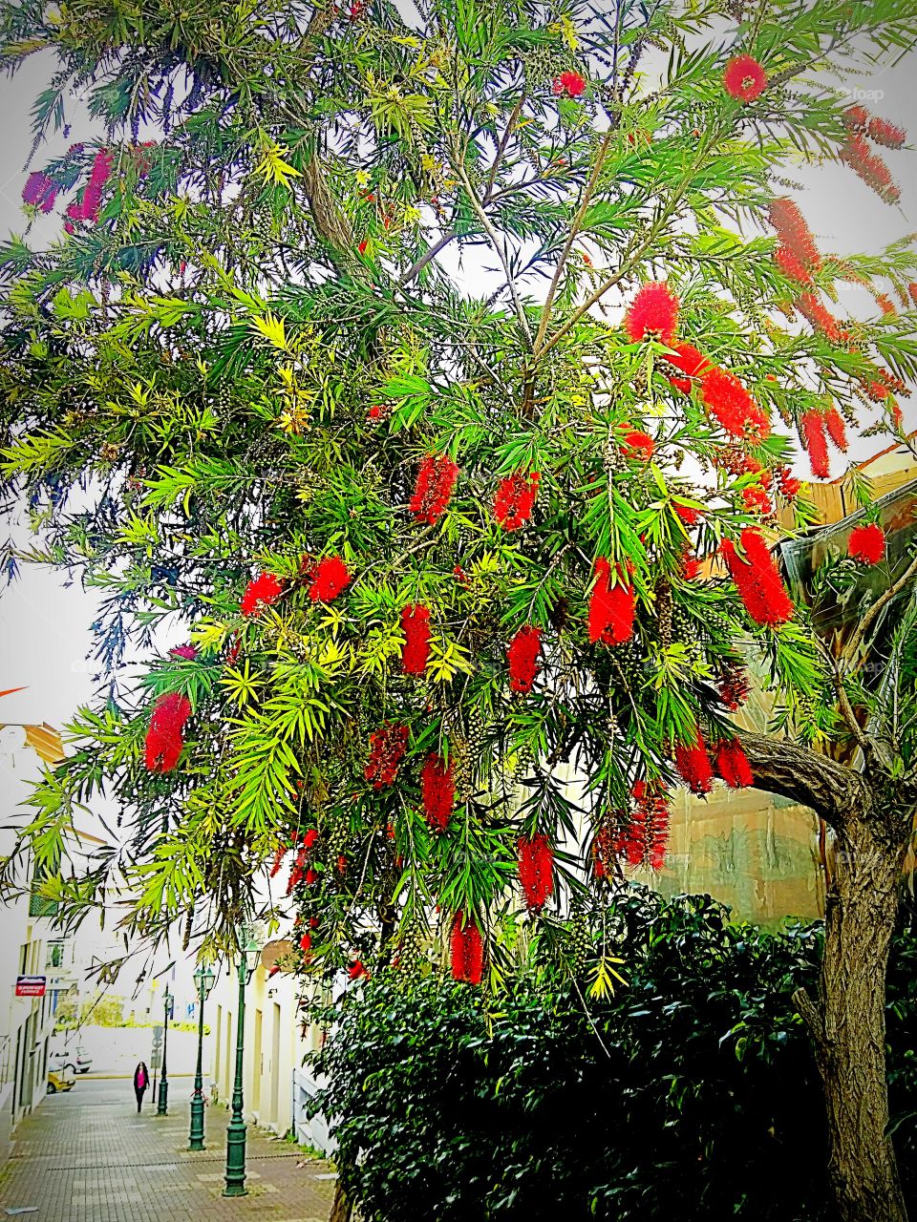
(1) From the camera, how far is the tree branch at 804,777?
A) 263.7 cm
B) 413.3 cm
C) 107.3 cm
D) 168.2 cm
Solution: B)
